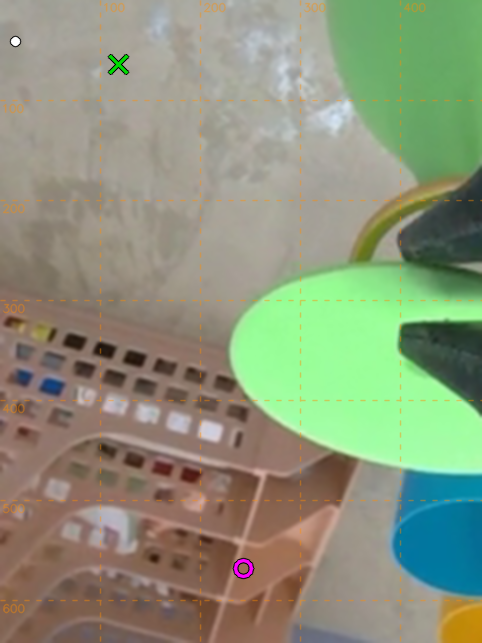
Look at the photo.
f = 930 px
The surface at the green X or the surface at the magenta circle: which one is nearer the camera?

the surface at the green X

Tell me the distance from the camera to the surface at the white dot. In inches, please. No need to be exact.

approximately 20 in

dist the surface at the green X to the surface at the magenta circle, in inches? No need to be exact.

approximately 15 in

